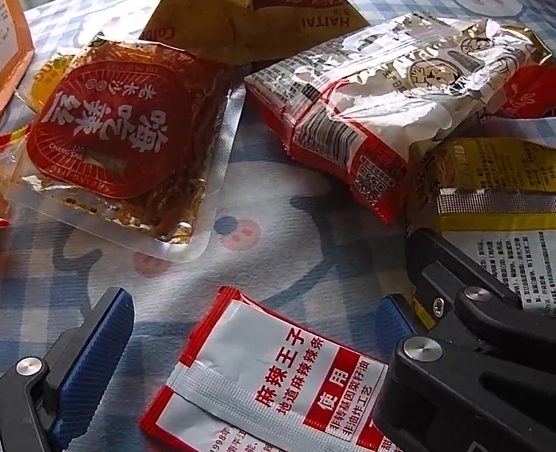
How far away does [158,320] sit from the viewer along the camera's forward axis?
0.121 m

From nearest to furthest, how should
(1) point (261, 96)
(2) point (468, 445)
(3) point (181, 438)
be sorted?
(2) point (468, 445), (3) point (181, 438), (1) point (261, 96)

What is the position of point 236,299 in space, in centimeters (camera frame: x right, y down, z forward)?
(-1.4, 2.5, 12.3)

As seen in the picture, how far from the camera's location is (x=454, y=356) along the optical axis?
6.7 centimetres

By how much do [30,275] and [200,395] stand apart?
88mm

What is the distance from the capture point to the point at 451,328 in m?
0.081

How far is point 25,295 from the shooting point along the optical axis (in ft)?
0.404

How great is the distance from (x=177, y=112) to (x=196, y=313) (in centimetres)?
7.8

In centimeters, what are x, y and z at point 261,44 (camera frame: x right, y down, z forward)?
(-0.7, -8.8, 16.4)

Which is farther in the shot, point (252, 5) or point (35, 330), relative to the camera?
point (252, 5)

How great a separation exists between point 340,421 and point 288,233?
0.071 metres

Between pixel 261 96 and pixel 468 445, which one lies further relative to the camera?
pixel 261 96

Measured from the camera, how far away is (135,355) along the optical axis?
0.114 meters

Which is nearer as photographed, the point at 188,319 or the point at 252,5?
the point at 188,319

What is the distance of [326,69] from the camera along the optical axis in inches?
5.46

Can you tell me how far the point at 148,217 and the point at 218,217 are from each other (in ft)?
0.091

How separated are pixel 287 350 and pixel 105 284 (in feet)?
0.235

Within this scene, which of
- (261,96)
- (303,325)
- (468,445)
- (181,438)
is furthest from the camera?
(261,96)

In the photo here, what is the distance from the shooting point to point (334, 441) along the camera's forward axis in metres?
0.097

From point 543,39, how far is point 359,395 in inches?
12.65

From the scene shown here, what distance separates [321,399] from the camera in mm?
105

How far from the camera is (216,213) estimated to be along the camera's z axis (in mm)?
144

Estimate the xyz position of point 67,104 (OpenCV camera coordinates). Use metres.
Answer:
(-0.085, -0.048, 0.126)
